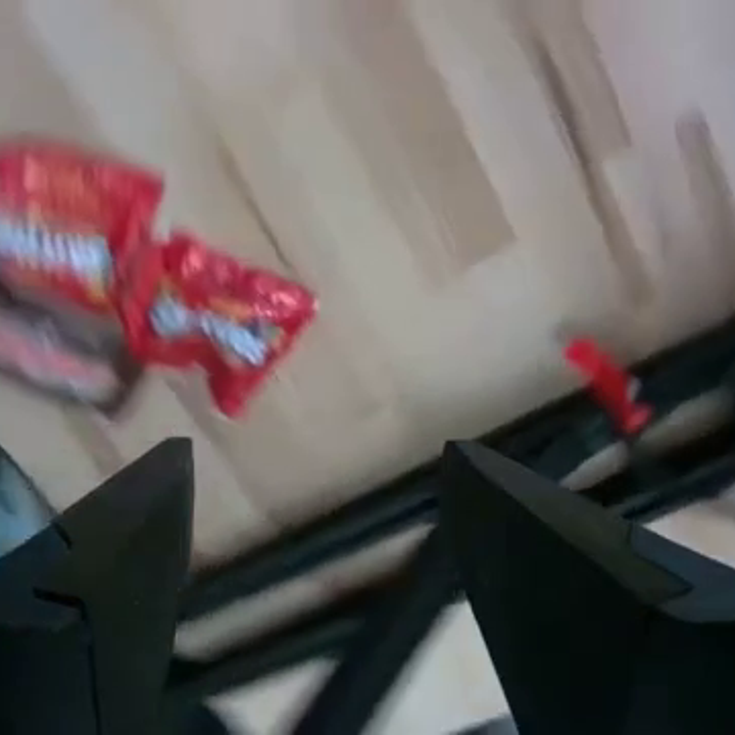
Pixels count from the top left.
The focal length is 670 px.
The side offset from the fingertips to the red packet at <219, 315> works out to 35 mm to the left.
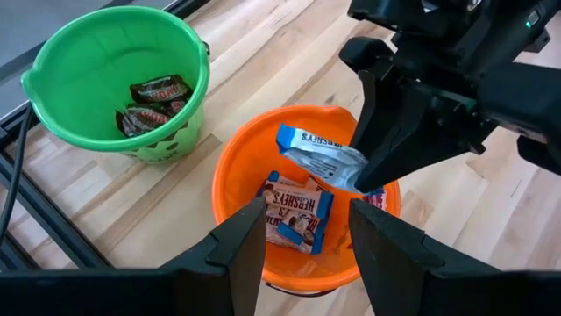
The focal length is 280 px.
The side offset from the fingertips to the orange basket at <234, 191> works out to 59 mm to the left.
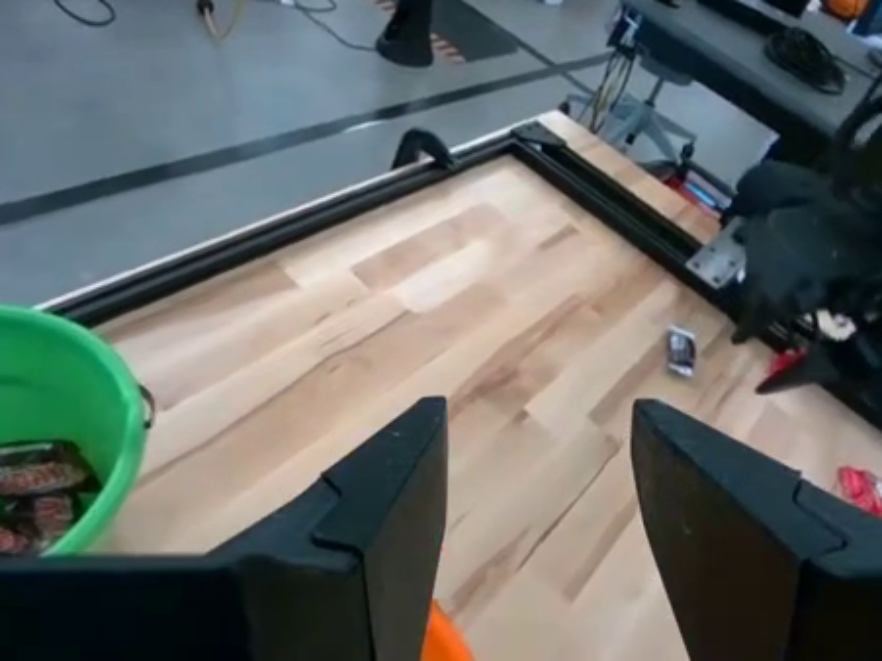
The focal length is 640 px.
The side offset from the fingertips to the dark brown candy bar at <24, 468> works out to 279 mm to the left.
